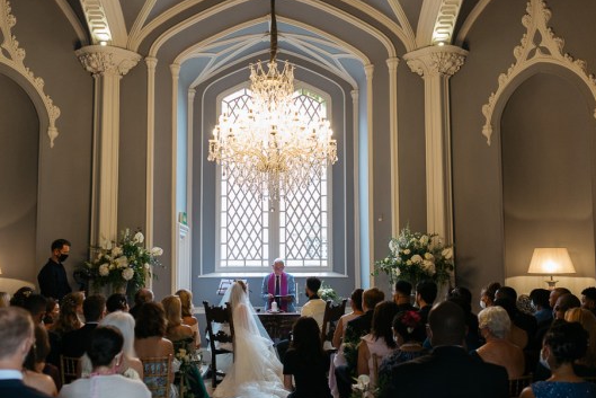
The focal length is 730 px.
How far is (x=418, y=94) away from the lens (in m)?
10.5

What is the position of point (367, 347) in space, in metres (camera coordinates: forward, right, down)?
(5.28, 0.50, 1.07)

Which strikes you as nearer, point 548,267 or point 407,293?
point 407,293

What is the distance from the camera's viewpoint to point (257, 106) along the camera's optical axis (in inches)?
399

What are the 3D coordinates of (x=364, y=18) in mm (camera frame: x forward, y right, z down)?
(10831, 982, -2665)

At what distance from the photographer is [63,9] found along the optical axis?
32.2ft

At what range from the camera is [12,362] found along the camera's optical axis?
2592 millimetres

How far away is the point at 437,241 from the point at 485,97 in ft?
6.71

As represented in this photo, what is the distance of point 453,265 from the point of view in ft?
32.4

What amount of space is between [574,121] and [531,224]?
1473 millimetres

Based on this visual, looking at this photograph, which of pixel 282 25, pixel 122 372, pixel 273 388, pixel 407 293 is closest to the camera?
pixel 122 372

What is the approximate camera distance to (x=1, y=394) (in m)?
2.54

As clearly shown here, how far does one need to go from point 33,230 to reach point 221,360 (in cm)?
314

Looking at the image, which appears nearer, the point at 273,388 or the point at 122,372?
the point at 122,372

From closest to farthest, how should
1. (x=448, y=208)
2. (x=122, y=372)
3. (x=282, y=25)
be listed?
(x=122, y=372) < (x=448, y=208) < (x=282, y=25)

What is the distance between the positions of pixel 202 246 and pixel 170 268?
3044mm

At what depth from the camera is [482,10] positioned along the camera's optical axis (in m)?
10.0

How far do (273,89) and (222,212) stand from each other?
4511 mm

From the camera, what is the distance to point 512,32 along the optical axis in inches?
378

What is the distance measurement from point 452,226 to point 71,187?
5219 mm

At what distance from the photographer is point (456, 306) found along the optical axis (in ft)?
11.2

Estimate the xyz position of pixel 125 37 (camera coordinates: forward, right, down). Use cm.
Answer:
(1033, -245, -229)

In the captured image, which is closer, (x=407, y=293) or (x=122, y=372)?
(x=122, y=372)
